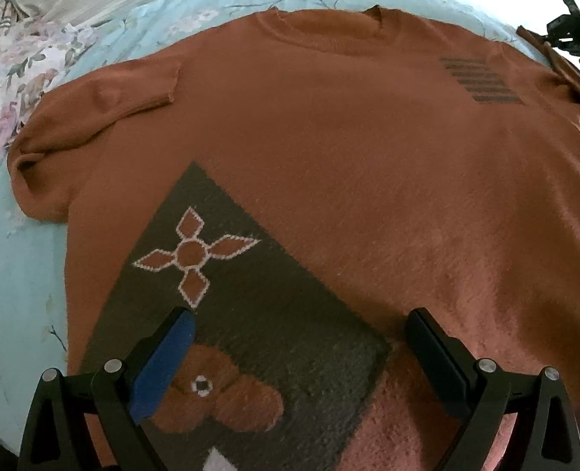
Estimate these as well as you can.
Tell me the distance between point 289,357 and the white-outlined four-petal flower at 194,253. It comes to 7.4 centimetres.
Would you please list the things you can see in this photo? I can see a rust-orange sweater with a dark panel and flower designs, light blue patterned fabric beneath it, and two dark gripper fingers.
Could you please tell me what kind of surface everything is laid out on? It is laid out on a pale blue fabric covering with some floral patterning.
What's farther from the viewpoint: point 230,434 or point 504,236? Point 504,236, by depth.
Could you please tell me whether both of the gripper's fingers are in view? Yes, both are visible.
